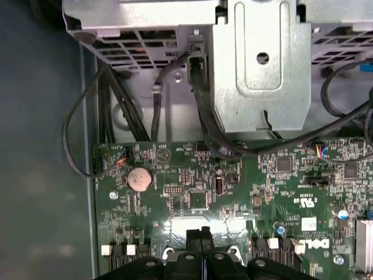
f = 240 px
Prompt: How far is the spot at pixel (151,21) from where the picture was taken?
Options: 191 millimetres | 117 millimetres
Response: 117 millimetres

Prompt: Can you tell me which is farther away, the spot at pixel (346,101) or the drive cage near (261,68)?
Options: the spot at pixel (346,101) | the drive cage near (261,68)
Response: the spot at pixel (346,101)

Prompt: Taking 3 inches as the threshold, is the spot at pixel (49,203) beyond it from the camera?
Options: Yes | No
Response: Yes

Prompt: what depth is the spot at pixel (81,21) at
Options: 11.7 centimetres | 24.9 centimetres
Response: 11.7 centimetres

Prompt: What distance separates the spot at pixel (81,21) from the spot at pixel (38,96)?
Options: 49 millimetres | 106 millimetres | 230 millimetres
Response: 49 millimetres

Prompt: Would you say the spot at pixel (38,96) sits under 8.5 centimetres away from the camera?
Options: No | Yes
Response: No

